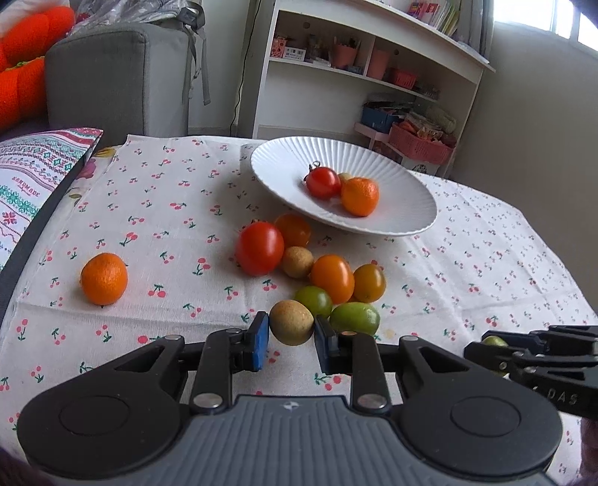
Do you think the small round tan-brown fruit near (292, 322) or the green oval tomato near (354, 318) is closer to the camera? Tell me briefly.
the small round tan-brown fruit
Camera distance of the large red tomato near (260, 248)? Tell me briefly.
The large red tomato near (260, 248) sits about 203 mm away.
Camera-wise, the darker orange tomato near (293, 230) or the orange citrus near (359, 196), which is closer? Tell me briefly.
The darker orange tomato sits closer.
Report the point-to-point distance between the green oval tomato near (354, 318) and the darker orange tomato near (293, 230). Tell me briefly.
roughly 96 mm
